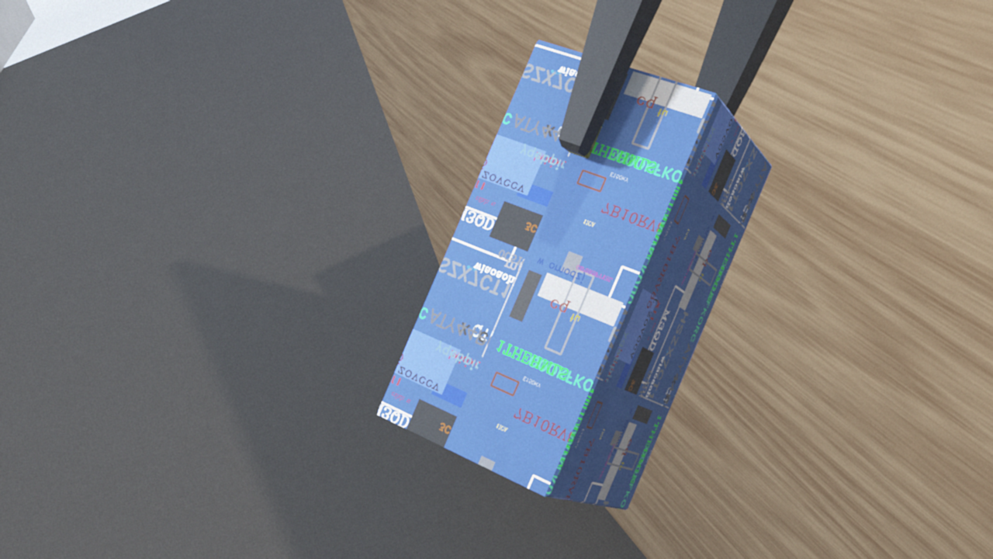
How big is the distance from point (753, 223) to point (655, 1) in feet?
1.939

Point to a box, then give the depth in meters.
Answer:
(579, 284), 0.377 meters

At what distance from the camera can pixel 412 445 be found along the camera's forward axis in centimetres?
213.3

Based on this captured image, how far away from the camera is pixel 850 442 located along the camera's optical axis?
95.7 centimetres

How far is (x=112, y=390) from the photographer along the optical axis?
2566mm

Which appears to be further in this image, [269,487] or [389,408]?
[269,487]

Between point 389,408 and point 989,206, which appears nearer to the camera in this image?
point 389,408

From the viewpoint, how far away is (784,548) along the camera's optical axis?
120.6 centimetres

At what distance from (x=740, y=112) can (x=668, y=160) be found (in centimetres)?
52.9

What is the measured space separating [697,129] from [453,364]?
0.322 feet

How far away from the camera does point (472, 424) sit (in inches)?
15.02

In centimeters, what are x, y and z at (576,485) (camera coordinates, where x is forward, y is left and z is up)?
(38.3, -2.3, -6.0)

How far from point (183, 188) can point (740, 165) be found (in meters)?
3.047

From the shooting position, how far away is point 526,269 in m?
0.385

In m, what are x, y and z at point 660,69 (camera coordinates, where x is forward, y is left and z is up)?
(0.980, -0.122, 0.156)

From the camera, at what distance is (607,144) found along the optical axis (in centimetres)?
38.3

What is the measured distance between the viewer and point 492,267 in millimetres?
390
